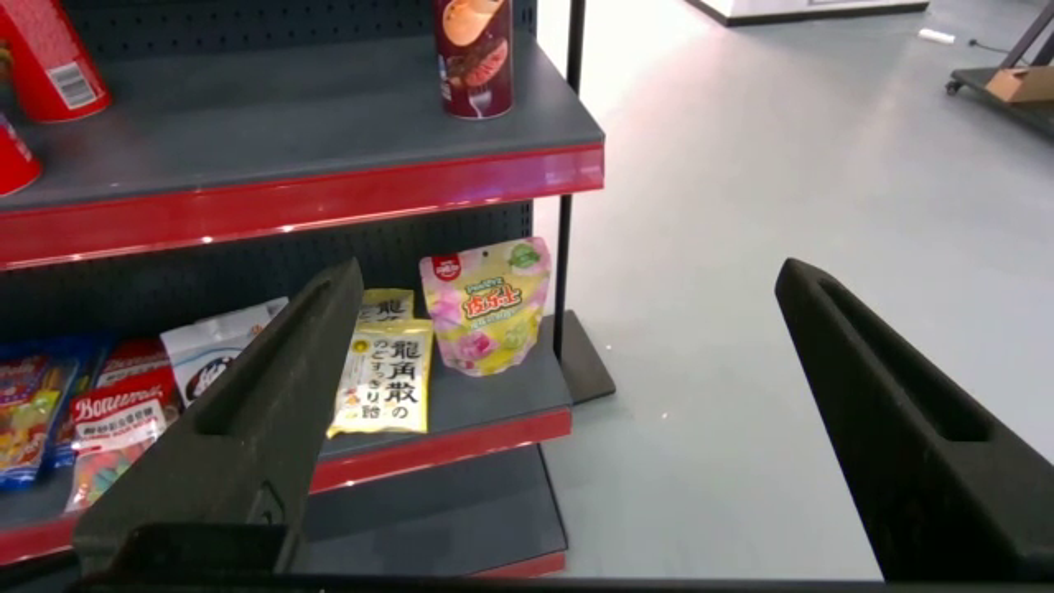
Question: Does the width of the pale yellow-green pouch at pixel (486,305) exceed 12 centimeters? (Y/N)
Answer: Y.

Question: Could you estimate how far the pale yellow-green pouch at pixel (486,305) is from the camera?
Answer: It's 75.3 centimeters away.

